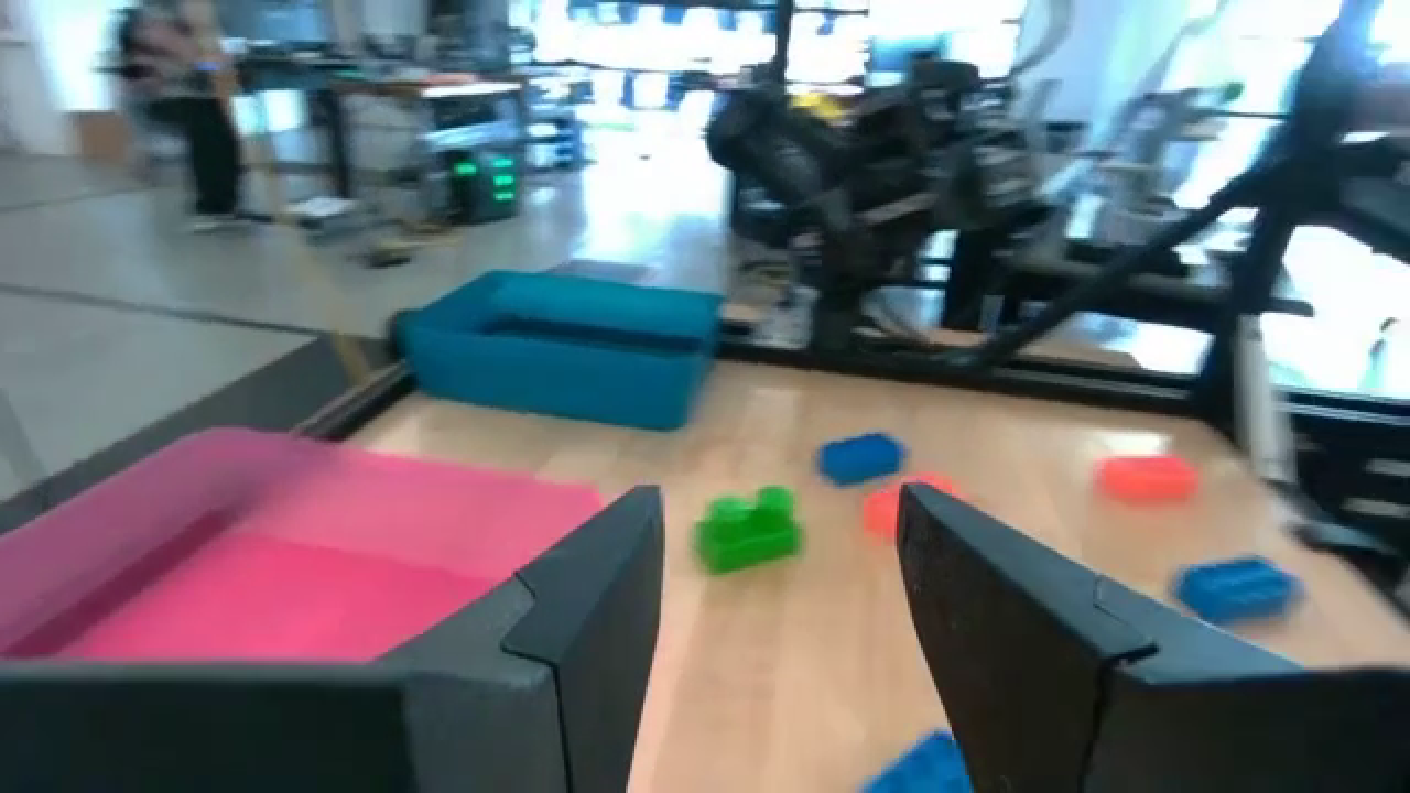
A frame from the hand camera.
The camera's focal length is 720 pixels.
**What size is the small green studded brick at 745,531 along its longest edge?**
6.2 centimeters

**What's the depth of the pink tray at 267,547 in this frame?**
43.2 centimeters

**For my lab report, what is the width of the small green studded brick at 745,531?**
4.3 centimeters

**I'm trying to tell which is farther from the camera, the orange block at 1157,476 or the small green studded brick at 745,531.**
the orange block

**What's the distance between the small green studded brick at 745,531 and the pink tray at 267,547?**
29.2 centimeters

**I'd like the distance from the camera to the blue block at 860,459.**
53.8 centimeters

